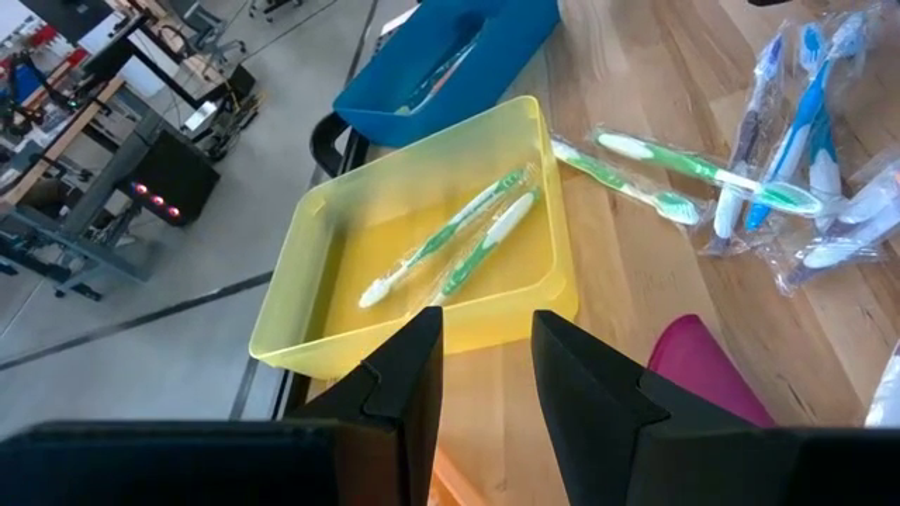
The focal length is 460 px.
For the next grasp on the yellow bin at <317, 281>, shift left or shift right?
left
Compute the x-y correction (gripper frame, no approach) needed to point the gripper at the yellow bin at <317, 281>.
5.7 inches to the left; 4.7 inches down
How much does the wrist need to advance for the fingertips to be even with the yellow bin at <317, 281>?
12.3 inches
